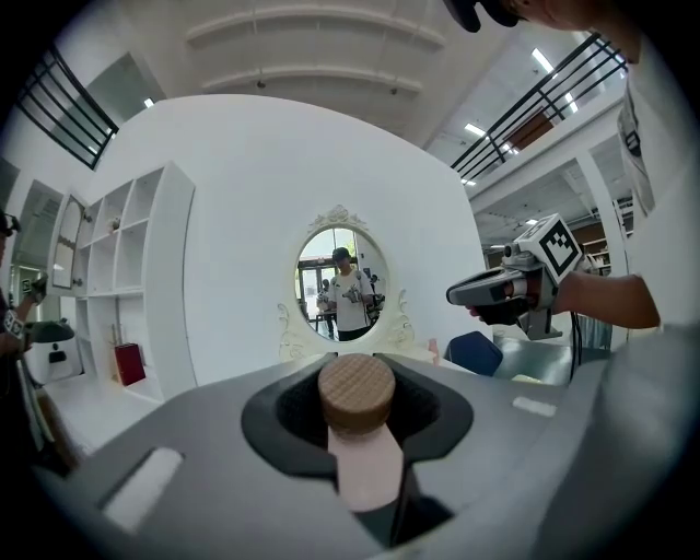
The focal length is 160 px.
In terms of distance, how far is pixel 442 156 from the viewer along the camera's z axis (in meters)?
2.75

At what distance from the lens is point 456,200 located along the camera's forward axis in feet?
3.46

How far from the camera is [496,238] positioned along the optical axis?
4.33 meters

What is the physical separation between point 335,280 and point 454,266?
2.424 feet

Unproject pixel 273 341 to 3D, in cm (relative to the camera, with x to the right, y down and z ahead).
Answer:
(-36.1, 29.6, 69.4)

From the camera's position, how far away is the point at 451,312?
879mm

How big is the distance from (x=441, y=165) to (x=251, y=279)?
5.086ft

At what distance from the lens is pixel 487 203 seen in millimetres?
3183

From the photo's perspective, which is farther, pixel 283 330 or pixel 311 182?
pixel 311 182

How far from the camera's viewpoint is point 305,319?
0.74 m

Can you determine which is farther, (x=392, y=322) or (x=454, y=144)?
(x=454, y=144)

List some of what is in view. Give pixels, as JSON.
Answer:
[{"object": "round wooden cap", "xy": [356, 395]}]

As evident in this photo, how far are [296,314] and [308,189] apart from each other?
641 mm

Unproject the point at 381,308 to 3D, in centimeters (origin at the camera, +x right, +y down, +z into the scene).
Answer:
(15.0, 15.9, 83.2)

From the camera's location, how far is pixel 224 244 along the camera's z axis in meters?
0.70

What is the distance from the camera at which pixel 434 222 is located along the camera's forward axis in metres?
0.95

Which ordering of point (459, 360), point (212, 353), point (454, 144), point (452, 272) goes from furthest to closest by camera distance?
point (454, 144) → point (452, 272) → point (459, 360) → point (212, 353)

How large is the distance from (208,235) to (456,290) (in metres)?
1.03
